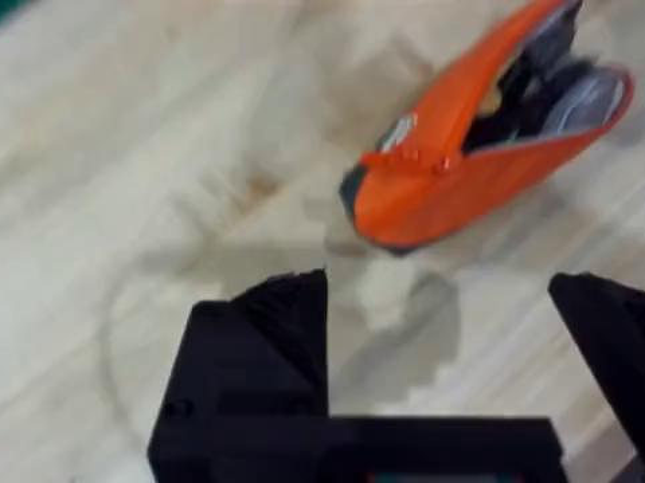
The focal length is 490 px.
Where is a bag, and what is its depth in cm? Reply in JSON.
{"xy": [466, 160], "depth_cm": 30.8}
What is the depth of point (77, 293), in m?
0.359
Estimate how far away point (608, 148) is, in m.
0.436
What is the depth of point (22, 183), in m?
0.359
